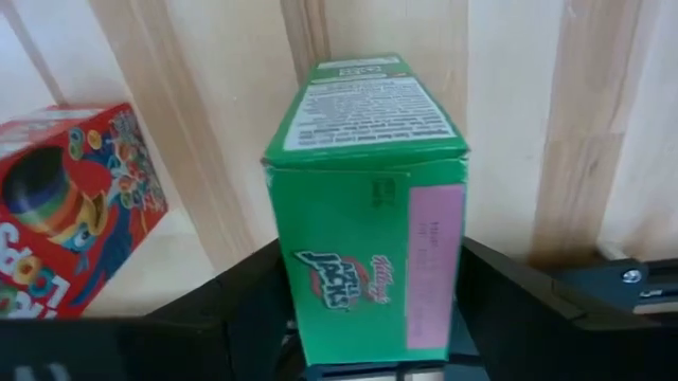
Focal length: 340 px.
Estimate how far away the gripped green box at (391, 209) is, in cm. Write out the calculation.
Physical span ≈ 4.2 cm
Opposite edges: (276, 218), (464, 204)
Span in pixels = √((464 − 276)² + (218 − 204)²) = 189 px
Depth = focal length × physical span ÷ span in pixels = 340 × 4.2 ÷ 189 = 7.6 cm
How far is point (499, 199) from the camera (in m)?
0.216
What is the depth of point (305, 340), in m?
0.099
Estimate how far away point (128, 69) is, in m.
0.179
